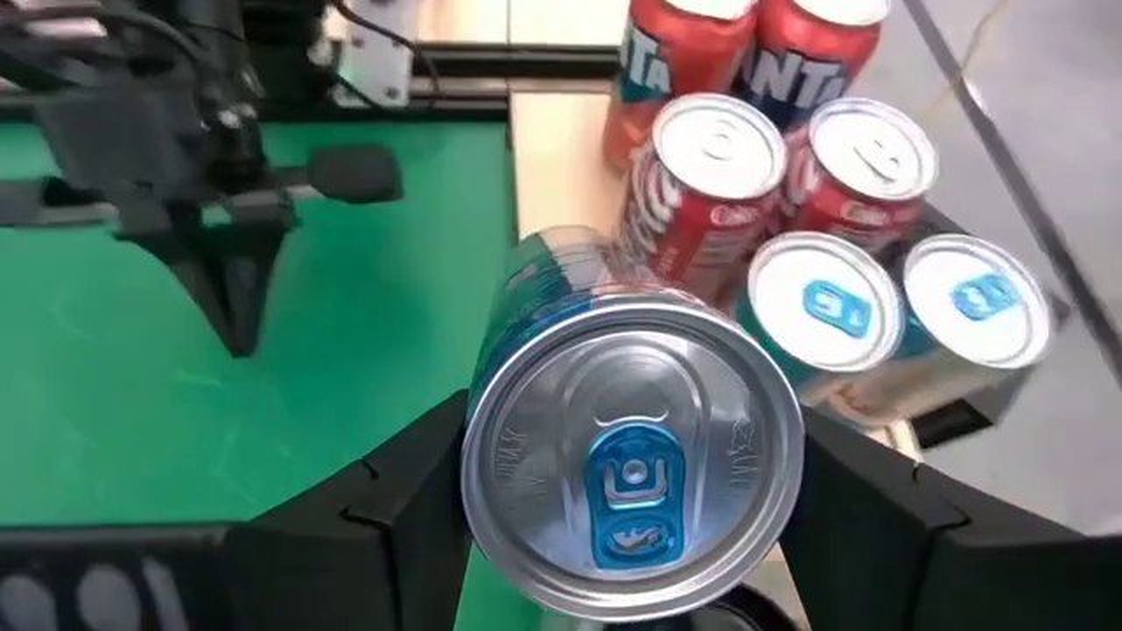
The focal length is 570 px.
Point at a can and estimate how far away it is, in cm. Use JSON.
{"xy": [633, 461], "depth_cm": 8.4}
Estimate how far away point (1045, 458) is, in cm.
129.2
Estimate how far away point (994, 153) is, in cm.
173.9
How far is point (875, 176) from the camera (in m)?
0.23
